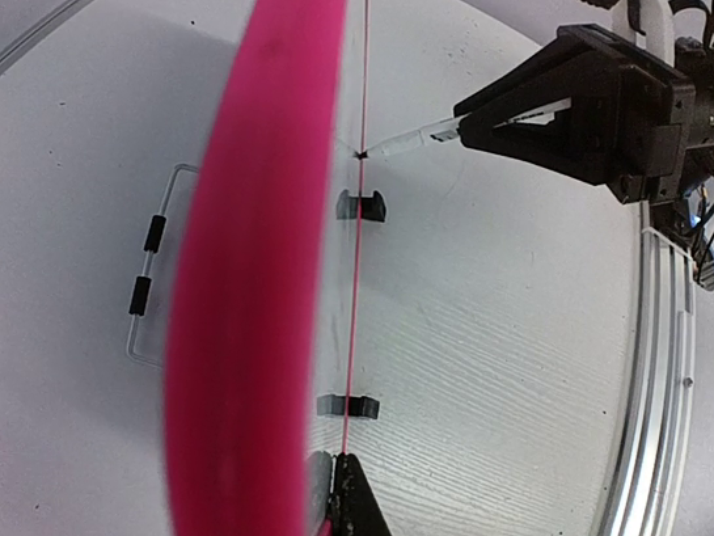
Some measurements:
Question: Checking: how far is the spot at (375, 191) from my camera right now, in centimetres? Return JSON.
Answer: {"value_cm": 34.7}

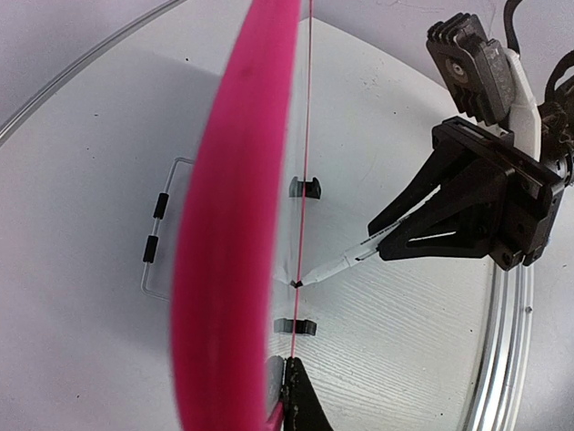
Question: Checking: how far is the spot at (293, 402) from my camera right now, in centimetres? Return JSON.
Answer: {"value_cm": 6.6}

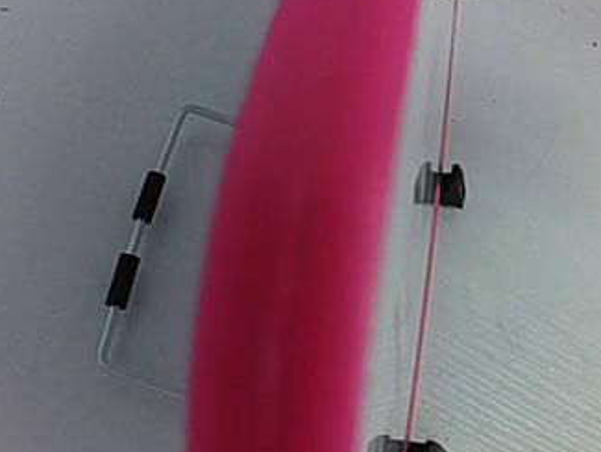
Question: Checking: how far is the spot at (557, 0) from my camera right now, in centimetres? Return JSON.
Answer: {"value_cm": 49.6}

